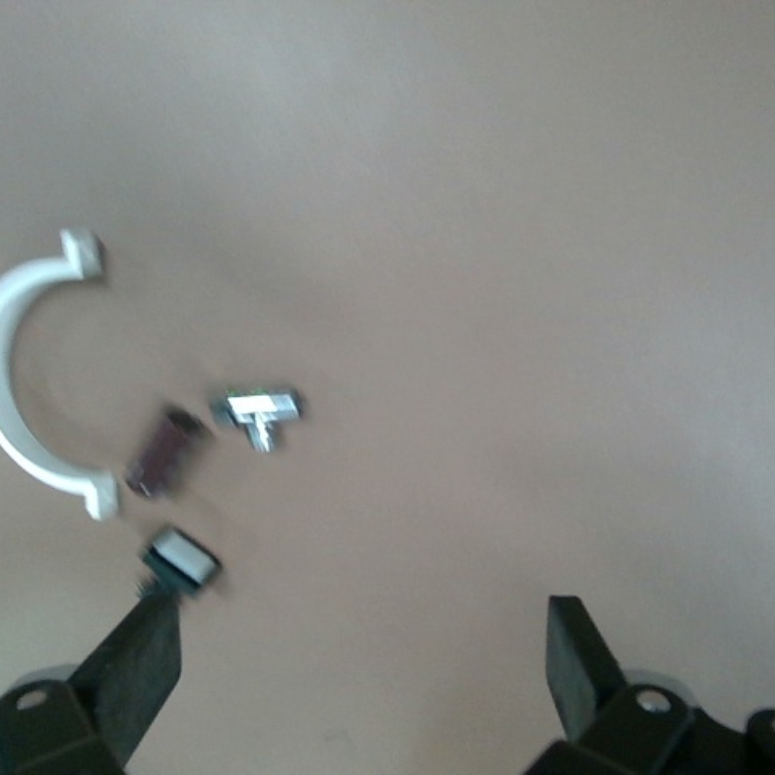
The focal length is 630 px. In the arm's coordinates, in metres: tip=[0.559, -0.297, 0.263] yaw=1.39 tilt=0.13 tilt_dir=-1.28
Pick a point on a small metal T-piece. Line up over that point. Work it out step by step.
Small metal T-piece: pixel (260, 412)
Where the gripper would land: (432, 427)
Offset right in the image: about -0.114 m
Offset up in the image: about 0.015 m
Image right, in the arm's axes = (cos(yaw), sin(yaw)) = (cos(1.39), sin(1.39)) = (0.180, 0.984)
Image up, in the arm's axes = (-sin(yaw), cos(yaw)) = (-0.984, 0.180)
Move = offset right * image right + offset up * image up = -0.114 * (0.180, 0.984) + 0.015 * (-0.984, 0.180) = (-0.035, -0.109) m
Goal = tip + move = (0.559, -0.297) + (-0.035, -0.109) = (0.524, -0.406) m
Length of the move = sqrt((-0.035)^2 + (-0.109)^2) = 0.114 m
Lined up to begin with (within 0.02 m)? 0.114 >= 0.02, so no
